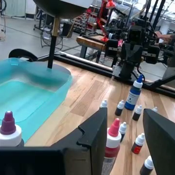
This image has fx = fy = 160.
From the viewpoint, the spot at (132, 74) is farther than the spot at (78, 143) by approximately 69.2 centimeters.
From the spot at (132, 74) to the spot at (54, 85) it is 40.8 centimeters.
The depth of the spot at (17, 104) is 42.2 centimeters.
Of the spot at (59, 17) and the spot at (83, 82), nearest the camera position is the spot at (59, 17).
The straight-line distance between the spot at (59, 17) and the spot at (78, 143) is 50.7 centimeters.
